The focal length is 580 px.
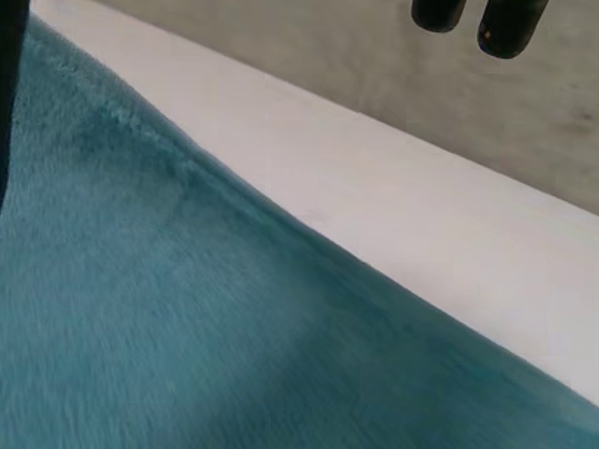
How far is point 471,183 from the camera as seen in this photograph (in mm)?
543

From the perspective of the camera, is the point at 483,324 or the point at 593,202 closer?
the point at 483,324

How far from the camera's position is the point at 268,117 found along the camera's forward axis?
1.918ft

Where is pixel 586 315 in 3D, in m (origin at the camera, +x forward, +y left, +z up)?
(0.400, -0.189, -0.060)

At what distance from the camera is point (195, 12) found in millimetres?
741

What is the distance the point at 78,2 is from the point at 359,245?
63.4cm

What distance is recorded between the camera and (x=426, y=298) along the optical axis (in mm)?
383

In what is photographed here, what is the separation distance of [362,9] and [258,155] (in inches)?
8.73

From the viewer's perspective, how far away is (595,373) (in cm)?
35.1

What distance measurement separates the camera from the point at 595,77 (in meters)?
0.510

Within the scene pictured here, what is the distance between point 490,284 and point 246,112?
0.298 meters

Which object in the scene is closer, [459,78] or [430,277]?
[430,277]

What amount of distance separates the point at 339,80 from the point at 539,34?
0.213 meters

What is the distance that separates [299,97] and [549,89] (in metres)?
0.256

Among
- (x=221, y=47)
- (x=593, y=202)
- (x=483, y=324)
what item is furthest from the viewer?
(x=221, y=47)

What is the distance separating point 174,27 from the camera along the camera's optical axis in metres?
0.766

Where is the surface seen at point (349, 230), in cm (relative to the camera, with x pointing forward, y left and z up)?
(43.4, -3.6, -0.4)

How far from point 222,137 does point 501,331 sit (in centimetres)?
28.8

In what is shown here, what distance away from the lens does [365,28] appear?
616 mm

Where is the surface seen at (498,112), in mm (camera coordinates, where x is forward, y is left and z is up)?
(565, -190, 108)

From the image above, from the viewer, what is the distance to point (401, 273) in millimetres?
401

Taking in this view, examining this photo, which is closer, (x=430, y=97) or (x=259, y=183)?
(x=259, y=183)

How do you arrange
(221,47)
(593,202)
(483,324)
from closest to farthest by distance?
(483,324)
(593,202)
(221,47)
